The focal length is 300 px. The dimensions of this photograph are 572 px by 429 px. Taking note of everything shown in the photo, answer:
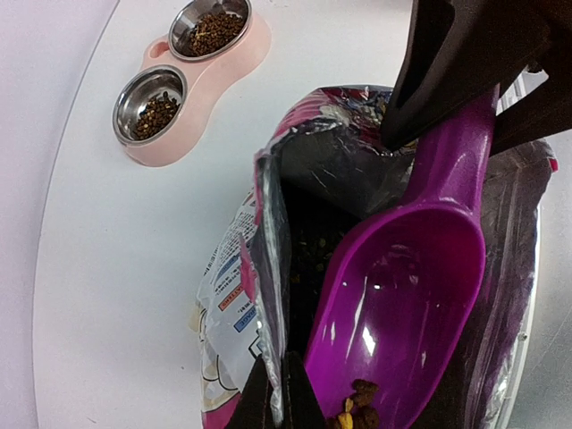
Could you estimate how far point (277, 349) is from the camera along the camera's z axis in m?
0.079

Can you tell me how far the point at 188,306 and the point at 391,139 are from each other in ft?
1.174

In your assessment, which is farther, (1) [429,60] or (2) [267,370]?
(1) [429,60]

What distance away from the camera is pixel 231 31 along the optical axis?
0.405 metres

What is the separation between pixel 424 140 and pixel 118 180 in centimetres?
46.9

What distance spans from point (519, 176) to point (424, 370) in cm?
11.5

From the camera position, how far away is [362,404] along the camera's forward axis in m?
0.111

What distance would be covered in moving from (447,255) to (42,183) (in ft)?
2.194

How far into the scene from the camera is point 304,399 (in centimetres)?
6.5

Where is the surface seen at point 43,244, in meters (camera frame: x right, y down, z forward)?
(-0.459, 0.068, 0.470)

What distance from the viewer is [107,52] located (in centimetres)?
52.1

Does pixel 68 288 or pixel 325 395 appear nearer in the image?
pixel 325 395

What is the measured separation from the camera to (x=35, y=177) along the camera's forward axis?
0.470m

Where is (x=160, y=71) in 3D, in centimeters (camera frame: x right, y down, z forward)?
(-18.0, -21.0, 40.9)

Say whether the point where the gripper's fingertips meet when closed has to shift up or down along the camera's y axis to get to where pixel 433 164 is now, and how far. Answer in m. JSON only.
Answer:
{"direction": "up", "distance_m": 0.068}

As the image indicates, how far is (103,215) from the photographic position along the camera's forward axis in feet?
1.451

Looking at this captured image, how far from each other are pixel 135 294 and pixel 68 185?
259mm

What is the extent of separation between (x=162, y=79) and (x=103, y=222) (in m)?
0.248

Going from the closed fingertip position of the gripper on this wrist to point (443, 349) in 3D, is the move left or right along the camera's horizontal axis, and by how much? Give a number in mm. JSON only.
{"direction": "right", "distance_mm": 66}

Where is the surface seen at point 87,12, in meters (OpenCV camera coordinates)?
(-0.440, -0.455, 0.500)

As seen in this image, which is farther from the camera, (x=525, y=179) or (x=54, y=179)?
(x=54, y=179)

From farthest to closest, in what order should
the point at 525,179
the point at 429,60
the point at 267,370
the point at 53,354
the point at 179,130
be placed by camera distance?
the point at 53,354
the point at 179,130
the point at 525,179
the point at 429,60
the point at 267,370

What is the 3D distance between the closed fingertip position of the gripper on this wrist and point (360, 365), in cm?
4.6

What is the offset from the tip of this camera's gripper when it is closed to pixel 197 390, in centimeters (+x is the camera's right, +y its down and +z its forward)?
(-11.2, 19.8, 26.8)

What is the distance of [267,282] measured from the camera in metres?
0.083

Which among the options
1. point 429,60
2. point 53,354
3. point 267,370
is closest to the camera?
point 267,370

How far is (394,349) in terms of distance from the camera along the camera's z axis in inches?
4.56
